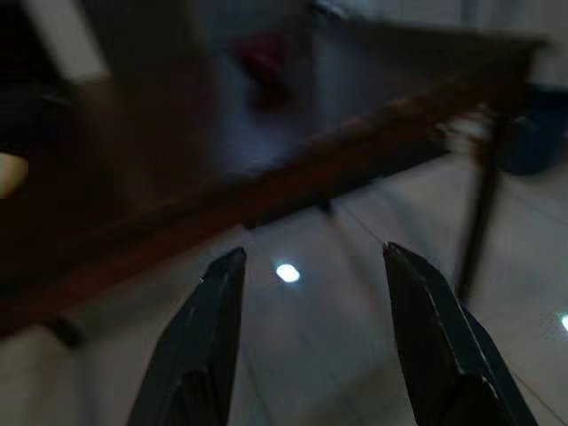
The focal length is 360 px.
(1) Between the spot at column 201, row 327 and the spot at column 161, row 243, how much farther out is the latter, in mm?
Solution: 258mm
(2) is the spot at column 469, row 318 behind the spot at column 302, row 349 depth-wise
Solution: no
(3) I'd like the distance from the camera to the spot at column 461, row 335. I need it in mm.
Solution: 71mm
